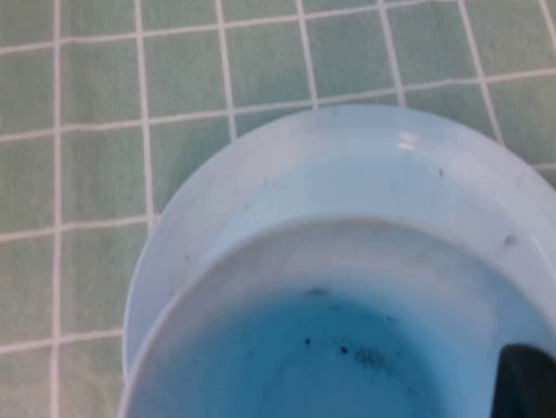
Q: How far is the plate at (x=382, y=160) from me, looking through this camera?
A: 29.3cm.
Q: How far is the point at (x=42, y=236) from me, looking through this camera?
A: 29.1cm.
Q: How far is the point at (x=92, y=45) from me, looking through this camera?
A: 32.7cm.
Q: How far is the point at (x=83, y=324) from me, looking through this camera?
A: 27.6cm.
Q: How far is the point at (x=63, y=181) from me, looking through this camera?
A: 30.0cm.
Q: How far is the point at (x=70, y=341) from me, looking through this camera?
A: 27.3cm.
